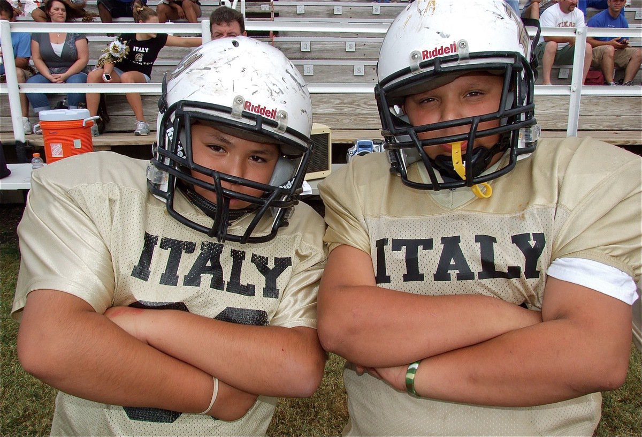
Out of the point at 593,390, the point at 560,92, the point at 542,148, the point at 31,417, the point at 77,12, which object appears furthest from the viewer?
the point at 77,12

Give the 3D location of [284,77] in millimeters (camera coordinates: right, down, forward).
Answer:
(-125, -482, 1790)

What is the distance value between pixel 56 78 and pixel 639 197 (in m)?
6.56

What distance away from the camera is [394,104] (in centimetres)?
191

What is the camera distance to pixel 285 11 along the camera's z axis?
9.79 meters

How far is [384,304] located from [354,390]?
1.38 feet

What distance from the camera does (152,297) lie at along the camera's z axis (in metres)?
1.61

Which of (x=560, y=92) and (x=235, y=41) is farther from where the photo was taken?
(x=560, y=92)

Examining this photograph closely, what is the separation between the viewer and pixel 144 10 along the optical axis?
6.42m

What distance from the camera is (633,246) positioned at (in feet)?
4.61

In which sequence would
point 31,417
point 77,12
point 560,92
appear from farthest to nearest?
point 77,12, point 560,92, point 31,417

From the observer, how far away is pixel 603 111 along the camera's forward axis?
6.64 meters

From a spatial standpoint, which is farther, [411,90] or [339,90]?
[339,90]

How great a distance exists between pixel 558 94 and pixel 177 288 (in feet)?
15.3

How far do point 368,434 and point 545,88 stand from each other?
4.42 meters

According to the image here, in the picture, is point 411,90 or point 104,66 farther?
point 104,66

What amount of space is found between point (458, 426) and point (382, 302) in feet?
1.45

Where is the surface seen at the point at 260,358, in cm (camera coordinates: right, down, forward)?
(-18, 41, 152)

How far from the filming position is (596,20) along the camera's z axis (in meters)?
8.08

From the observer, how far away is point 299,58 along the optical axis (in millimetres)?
7875

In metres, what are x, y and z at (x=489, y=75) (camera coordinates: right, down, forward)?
(0.54, -0.46, 1.69)

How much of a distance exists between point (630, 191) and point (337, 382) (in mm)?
1907

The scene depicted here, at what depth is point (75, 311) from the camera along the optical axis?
1.41 meters
